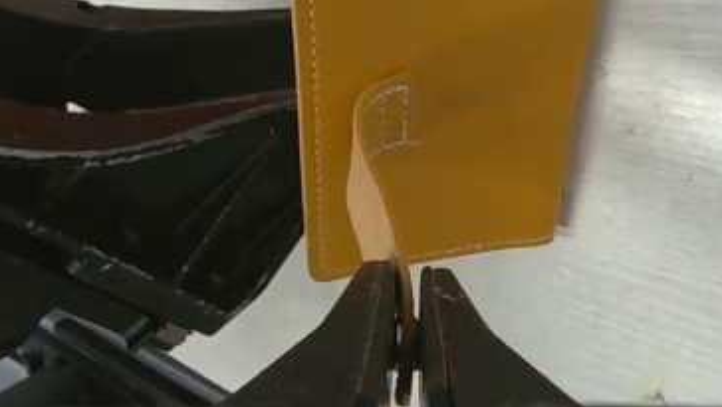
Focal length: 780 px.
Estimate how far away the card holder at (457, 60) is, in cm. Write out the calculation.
Real size: about 7.1 cm
Opposite edges: (295, 39), (580, 76)
Size in the image = sqrt((580 - 295)^2 + (76 - 39)^2) = 287 px
Distance from the camera = focal length * real size / size in the image = 780 * 7.1 / 287 = 19.3 cm
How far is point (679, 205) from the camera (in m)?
0.207
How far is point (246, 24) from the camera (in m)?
0.233
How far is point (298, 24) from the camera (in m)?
0.174
